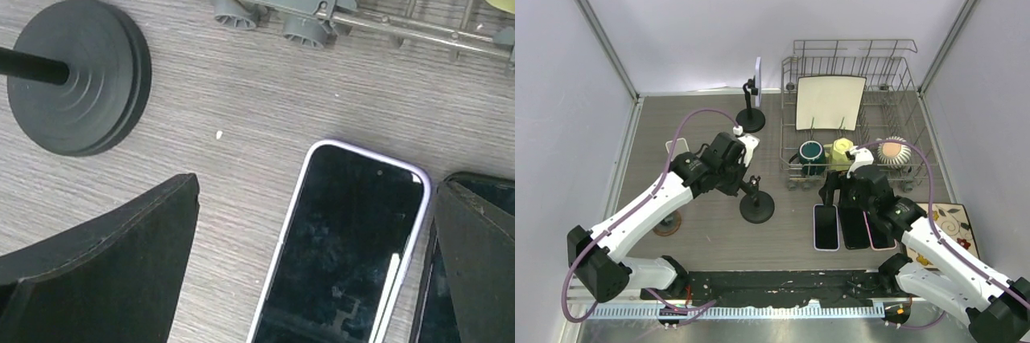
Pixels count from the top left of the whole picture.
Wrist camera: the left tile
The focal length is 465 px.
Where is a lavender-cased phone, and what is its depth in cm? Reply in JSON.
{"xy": [339, 273], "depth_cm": 26.5}
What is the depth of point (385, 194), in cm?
26.1
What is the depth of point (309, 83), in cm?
28.8
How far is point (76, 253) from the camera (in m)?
0.083
